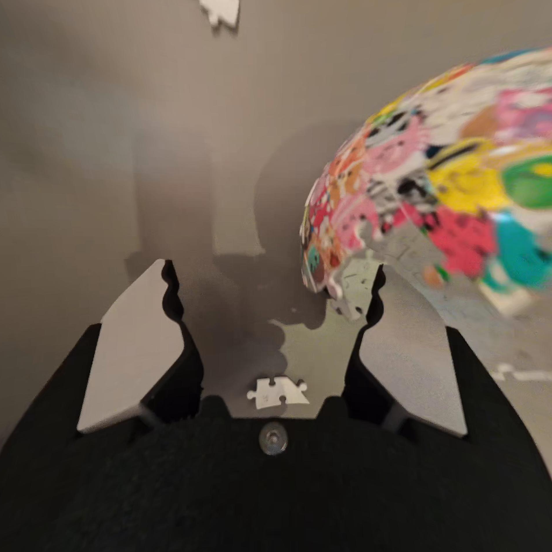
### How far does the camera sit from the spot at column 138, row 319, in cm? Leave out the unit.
8.2

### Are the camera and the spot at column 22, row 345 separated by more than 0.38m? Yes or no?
no

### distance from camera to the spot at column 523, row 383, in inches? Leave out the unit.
7.7

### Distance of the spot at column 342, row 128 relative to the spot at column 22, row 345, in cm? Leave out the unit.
27.2

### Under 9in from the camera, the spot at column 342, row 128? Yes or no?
yes

